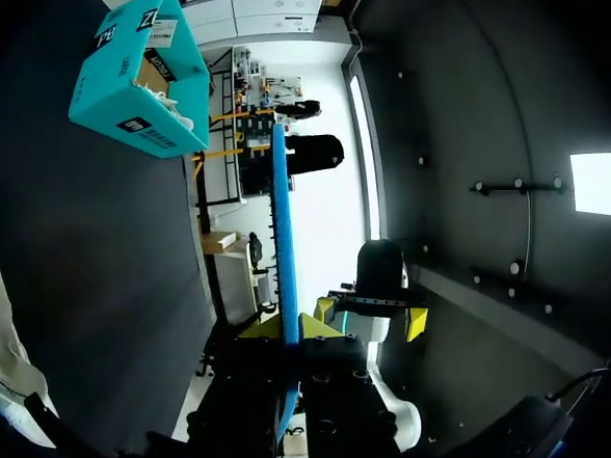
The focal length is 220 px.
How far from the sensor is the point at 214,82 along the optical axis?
2.78 metres

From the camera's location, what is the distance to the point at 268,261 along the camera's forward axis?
10.607ft

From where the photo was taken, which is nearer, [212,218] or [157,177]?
[157,177]

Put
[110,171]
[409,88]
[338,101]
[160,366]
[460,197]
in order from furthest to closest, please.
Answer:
[338,101] → [409,88] → [460,197] → [160,366] → [110,171]

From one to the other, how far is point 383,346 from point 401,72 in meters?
4.58

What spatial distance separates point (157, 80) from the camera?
43.0 centimetres

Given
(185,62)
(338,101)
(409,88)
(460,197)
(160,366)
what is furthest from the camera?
(338,101)

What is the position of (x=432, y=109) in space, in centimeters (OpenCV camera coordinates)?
(178.6, -164.3, 233.5)

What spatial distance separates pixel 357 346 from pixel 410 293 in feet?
0.76

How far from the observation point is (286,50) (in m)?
2.55

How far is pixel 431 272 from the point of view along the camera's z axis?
2.49 metres

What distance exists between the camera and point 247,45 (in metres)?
2.25

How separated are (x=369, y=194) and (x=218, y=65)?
316.7 cm

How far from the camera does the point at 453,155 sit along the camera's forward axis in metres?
2.22

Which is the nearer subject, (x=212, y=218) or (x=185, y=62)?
(x=185, y=62)

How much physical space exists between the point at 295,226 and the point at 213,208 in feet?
4.12

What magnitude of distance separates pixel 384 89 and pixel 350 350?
12.454ft

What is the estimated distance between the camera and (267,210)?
10.445ft

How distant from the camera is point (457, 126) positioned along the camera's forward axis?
2.00 metres

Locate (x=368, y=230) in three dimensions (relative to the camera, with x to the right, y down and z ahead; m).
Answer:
(0.944, 0.015, 3.206)

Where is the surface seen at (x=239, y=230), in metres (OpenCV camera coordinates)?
(-0.973, 0.015, 3.145)

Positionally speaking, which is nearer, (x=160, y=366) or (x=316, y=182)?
(x=160, y=366)

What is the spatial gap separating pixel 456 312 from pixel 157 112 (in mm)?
3406
